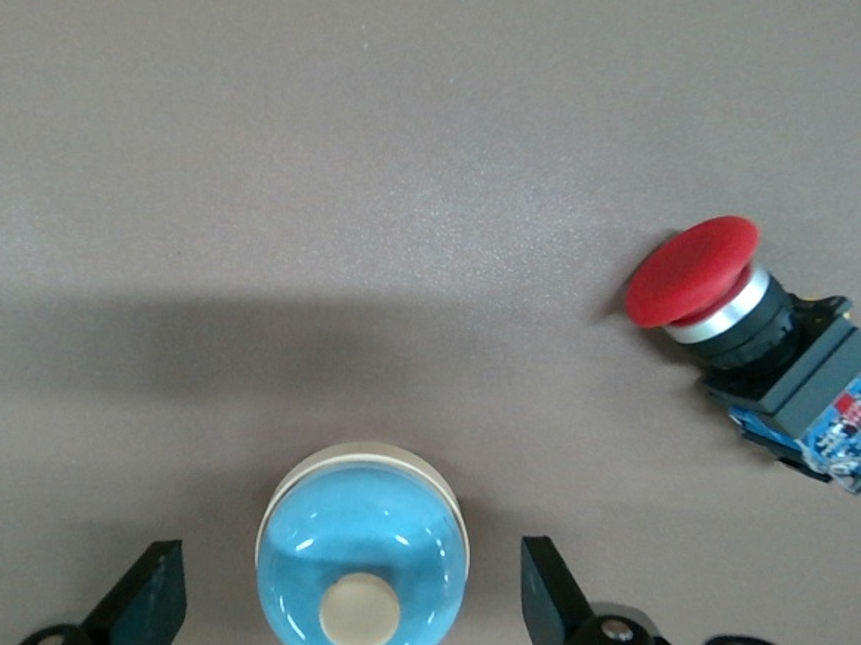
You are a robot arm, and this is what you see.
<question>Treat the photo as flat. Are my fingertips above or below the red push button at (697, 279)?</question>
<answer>below</answer>
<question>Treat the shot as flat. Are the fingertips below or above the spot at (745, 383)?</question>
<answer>below</answer>
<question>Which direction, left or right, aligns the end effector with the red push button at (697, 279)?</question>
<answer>right</answer>
